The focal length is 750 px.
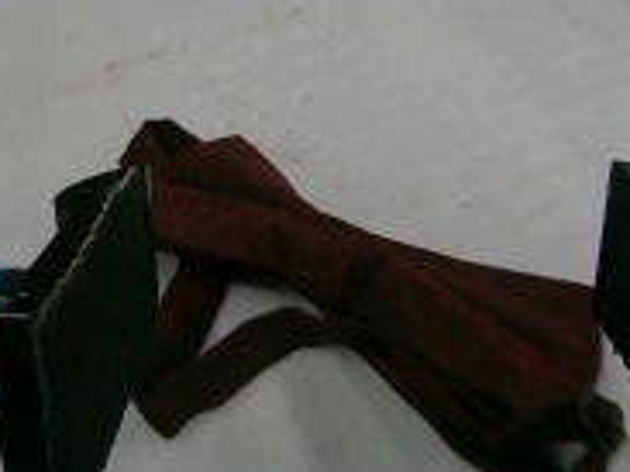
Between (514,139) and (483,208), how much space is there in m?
0.029

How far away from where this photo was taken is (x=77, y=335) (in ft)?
0.250

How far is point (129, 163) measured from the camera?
0.709ft

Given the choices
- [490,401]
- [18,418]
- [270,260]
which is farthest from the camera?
[270,260]

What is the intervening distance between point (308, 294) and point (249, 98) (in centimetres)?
8.4

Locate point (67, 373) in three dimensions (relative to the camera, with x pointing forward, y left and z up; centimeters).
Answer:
(7.4, 2.4, -1.3)

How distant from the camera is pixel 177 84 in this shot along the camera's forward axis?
9.84 inches

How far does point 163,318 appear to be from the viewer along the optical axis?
0.608 feet

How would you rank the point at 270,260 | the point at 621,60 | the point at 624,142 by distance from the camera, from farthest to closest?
the point at 621,60 → the point at 624,142 → the point at 270,260

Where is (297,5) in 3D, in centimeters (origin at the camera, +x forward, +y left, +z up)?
(27.4, 0.7, 8.6)

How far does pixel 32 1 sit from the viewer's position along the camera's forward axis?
0.973ft

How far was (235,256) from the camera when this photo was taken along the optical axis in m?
0.188

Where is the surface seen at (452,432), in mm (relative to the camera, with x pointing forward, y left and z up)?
(159, -28, -41)

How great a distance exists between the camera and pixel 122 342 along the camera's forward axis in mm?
90

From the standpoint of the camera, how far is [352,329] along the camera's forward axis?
0.576 feet

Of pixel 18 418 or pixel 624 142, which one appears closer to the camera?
pixel 18 418

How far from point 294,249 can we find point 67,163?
0.089 m

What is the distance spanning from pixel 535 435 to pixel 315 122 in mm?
116

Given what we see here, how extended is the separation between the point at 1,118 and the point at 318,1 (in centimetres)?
12.0

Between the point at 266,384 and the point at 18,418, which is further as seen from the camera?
the point at 266,384

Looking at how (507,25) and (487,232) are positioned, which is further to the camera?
(507,25)

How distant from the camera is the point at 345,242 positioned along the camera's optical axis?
18.1 cm

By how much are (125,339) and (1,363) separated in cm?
2.4
